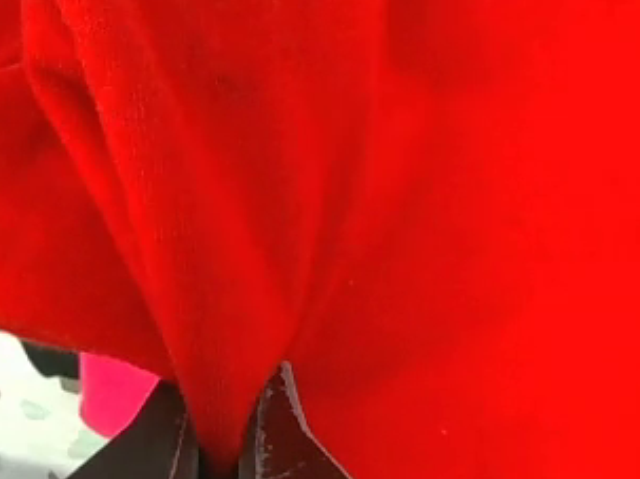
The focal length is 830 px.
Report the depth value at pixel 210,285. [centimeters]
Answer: 11.8 cm
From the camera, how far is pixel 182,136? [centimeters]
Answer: 12.0 cm
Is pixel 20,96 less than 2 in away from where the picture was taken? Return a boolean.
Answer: False
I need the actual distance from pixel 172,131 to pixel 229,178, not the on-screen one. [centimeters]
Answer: 1.2 cm
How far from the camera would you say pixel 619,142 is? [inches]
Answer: 8.2 in
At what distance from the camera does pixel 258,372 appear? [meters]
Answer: 0.123 m
